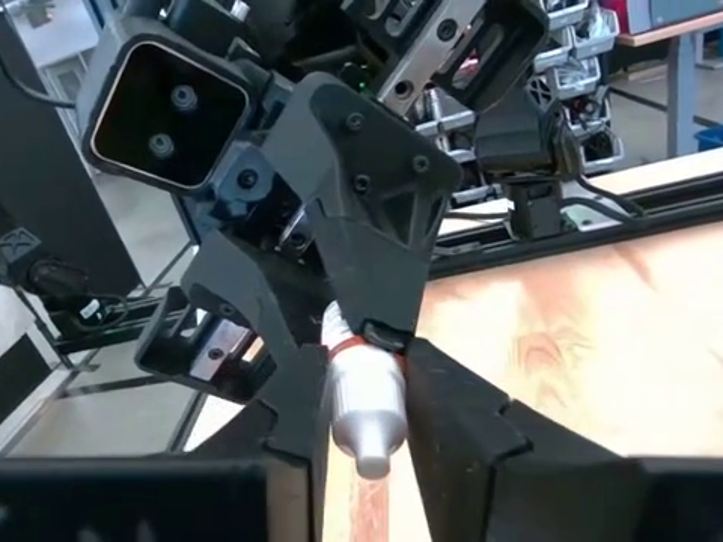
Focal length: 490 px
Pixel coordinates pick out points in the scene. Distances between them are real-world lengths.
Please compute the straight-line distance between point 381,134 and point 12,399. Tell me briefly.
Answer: Roughly 2.499 m.
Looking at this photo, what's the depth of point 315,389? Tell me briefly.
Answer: Around 0.077 m.
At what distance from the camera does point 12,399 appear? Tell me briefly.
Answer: The camera is 2.004 m from point 12,399.
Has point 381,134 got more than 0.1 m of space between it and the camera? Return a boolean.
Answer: true
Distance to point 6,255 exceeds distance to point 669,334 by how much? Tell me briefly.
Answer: Approximately 0.149 m.
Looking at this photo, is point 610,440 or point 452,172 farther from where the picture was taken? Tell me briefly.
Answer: Point 610,440.
